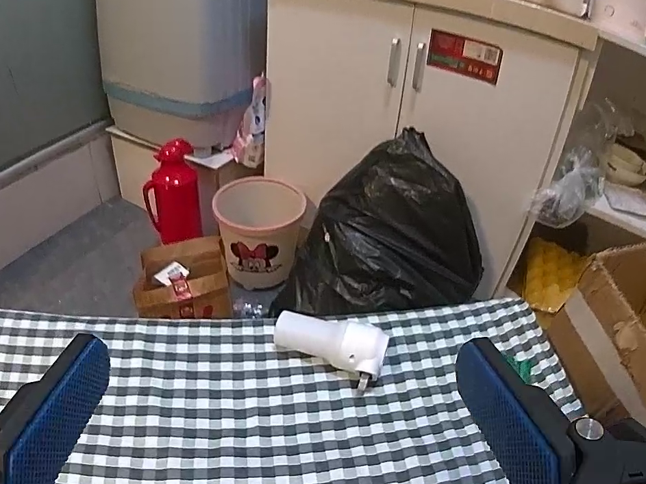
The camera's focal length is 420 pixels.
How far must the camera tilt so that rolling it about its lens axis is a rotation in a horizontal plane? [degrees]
52°
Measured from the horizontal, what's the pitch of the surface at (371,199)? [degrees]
68°
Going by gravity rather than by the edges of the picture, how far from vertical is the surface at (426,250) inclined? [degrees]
24°
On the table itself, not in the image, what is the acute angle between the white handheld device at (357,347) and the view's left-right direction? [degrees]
30°
